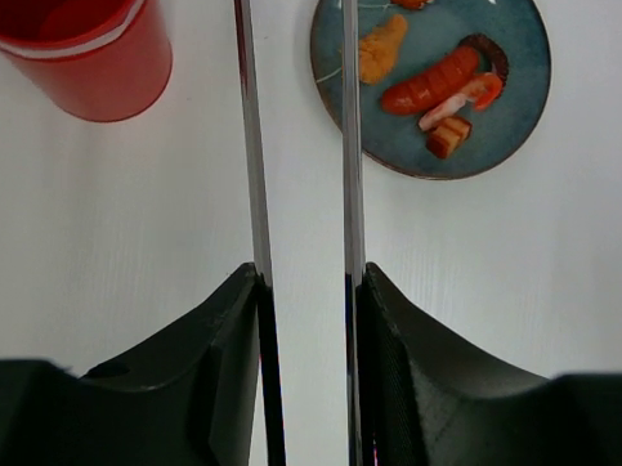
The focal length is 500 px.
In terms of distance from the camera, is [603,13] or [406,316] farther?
[603,13]

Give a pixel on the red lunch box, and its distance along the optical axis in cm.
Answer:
[56,4], 37.1 cm

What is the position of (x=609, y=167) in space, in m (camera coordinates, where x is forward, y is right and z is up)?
(0.463, 0.278, 0.061)

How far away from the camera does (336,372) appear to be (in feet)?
1.359

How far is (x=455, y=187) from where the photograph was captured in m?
0.437

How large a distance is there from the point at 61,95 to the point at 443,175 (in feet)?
0.952

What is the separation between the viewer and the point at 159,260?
0.394m

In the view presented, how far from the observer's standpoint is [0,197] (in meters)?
0.376

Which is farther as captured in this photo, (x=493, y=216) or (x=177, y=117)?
(x=493, y=216)

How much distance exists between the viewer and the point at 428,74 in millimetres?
401

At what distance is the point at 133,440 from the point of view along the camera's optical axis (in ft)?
0.163

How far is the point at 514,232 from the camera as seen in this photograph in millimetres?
445

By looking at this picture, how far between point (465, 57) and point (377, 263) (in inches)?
7.27

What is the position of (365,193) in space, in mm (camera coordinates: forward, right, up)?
(424, 45, 33)

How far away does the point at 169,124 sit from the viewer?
399mm

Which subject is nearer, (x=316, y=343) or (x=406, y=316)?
(x=406, y=316)

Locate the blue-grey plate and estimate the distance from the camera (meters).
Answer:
(506, 30), 0.434 meters

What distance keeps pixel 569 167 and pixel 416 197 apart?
0.151 m

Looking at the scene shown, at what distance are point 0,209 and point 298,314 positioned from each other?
24.3 cm
